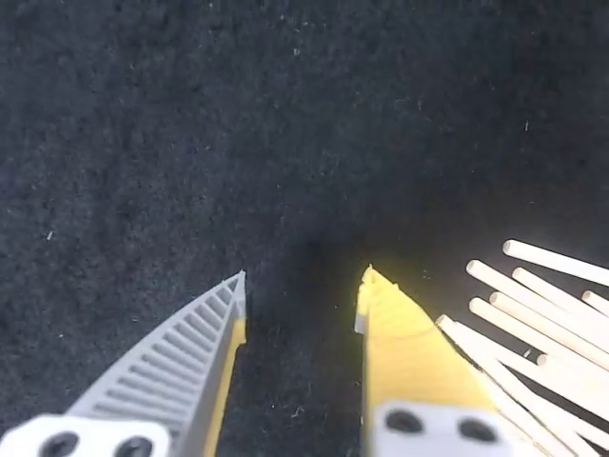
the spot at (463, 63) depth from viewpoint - 0.139 m.
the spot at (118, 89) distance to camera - 0.137 m.
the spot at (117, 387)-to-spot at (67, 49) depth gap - 0.049 m.
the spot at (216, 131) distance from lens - 0.140 m.
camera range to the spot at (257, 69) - 0.137 m.
